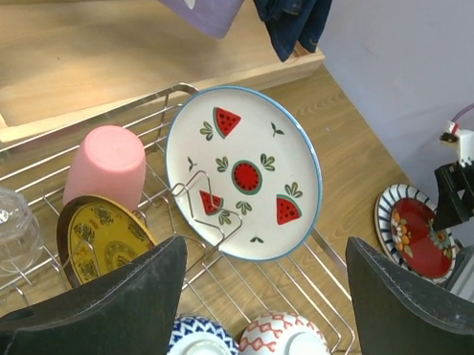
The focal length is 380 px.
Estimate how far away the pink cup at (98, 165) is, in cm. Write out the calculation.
True size ≈ 6.4 cm
Opposite edges: (72, 163), (145, 169)
Size in the image = √((145 − 72)² + (169 − 163)²) = 73 px
Distance = focal length × true size ÷ size in the image = 380 × 6.4 ÷ 73 = 33.3 cm
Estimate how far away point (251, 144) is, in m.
0.413
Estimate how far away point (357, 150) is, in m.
0.748
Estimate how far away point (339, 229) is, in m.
0.630
